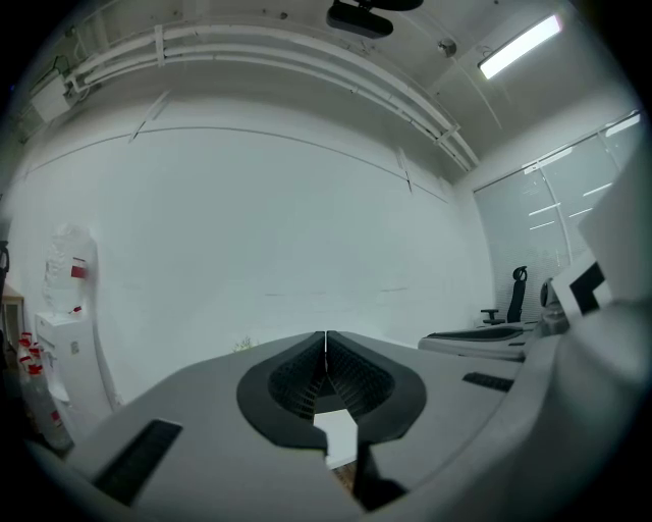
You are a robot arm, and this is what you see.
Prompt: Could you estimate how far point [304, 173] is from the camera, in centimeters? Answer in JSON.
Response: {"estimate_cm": 91.4}

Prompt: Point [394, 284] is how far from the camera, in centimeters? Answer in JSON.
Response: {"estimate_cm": 103.7}

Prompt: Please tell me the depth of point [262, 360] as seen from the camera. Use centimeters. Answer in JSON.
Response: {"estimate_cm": 6.7}

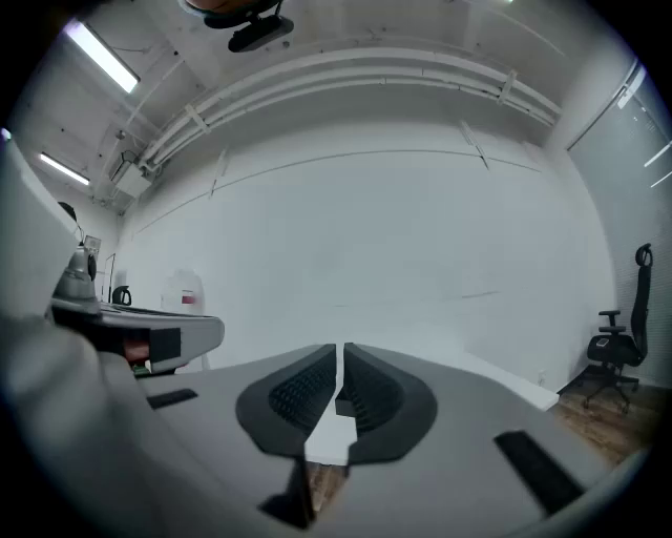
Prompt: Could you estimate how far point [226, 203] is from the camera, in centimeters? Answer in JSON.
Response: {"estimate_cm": 116.1}

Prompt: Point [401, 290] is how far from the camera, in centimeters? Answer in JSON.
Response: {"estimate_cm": 81.0}

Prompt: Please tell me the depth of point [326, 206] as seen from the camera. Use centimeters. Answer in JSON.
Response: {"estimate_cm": 97.8}

